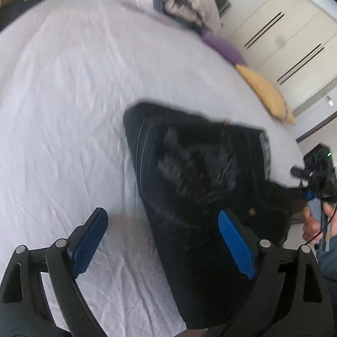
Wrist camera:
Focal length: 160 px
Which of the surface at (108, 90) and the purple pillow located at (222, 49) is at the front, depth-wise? the surface at (108, 90)
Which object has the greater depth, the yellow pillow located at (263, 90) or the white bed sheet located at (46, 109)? the yellow pillow
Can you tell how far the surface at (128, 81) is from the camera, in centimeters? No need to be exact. approximately 23 centimeters
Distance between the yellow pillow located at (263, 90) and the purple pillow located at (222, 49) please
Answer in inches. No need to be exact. approximately 14 inches
